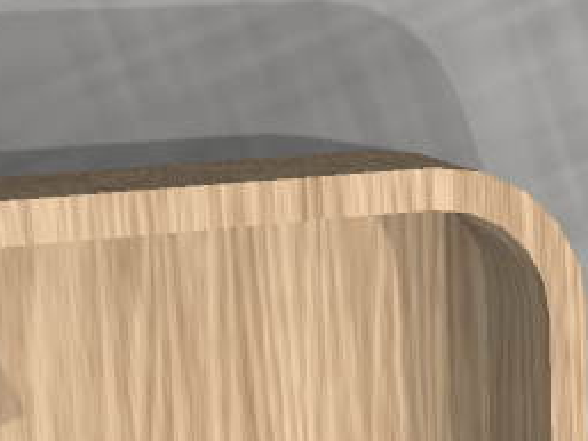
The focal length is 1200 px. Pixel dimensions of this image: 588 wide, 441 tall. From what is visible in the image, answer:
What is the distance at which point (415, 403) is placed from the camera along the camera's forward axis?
0.744ft

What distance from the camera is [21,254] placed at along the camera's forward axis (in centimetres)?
20.8

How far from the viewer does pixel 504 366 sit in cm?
22.0

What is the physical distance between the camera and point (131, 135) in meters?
0.21

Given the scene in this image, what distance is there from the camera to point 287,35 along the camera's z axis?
8.46 inches

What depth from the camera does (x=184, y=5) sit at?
211 mm

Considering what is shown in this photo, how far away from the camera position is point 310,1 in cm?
21.5

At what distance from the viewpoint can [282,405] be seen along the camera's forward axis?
0.22 meters

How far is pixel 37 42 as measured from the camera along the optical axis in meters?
0.21
